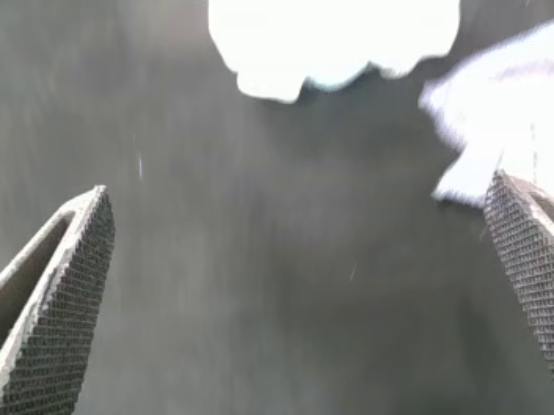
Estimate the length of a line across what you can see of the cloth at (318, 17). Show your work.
Physical span ~ 12.1 cm
Edge pixels: (209, 17), (459, 17)
Apparent span = 459 - 209 = 250 px
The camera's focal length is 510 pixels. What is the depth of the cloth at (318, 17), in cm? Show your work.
Distance from the camera = focal length * physical span / apparent span = 510 * 12.1 / 250 = 24.7 cm
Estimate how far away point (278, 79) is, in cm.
27.0
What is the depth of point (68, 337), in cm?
9.4
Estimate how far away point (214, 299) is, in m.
0.26
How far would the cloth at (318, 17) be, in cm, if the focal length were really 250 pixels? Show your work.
Distance from the camera = focal length * physical span / apparent span = 250 * 12.1 / 250 = 12.1 cm
